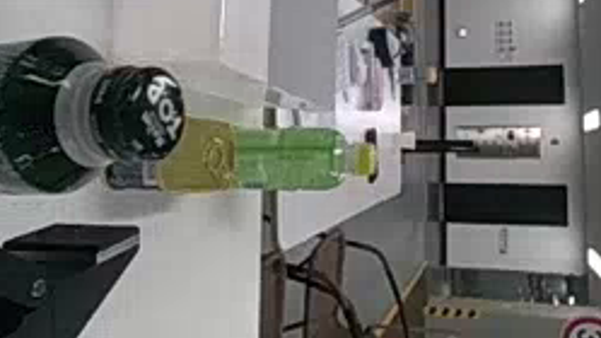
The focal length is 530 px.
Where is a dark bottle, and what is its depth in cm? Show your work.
Pixel: (39, 112)
Edge pixels: (55, 39), (55, 191)
Apparent size = 191 - 39 = 152 px
True size ≈ 6.0 cm
Distance from the camera = focal length × true size / apparent size = 530 × 6.0 / 152 = 20.9 cm
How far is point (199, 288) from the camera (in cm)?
47.2
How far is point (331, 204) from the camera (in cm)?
117.0
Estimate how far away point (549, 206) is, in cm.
737.2
